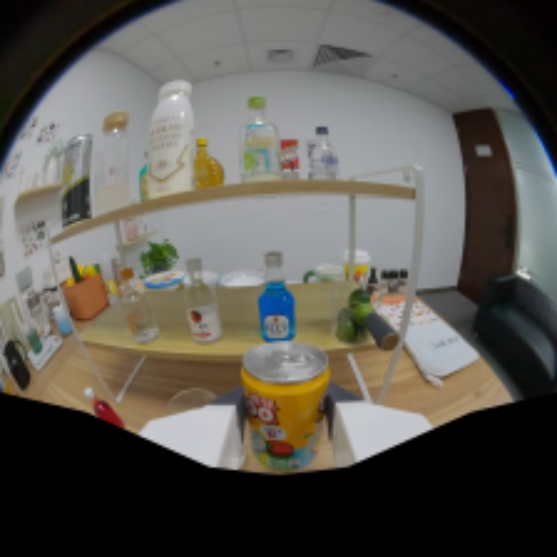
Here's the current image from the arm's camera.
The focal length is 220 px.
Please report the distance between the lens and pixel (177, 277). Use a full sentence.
From the lens, pixel (177, 277) is about 0.643 meters away.

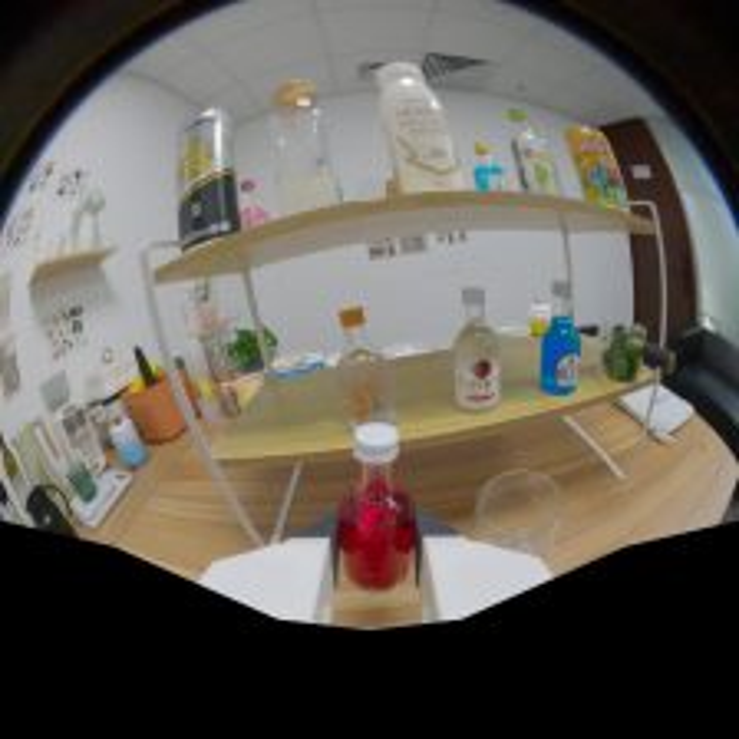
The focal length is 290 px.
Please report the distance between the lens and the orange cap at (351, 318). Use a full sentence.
From the lens, the orange cap at (351, 318) is about 0.204 meters away.

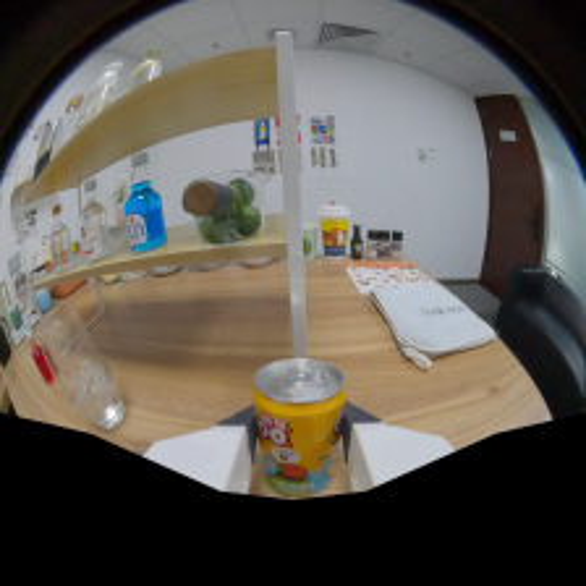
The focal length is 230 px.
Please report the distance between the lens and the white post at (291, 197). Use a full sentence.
From the lens, the white post at (291, 197) is about 0.142 meters away.

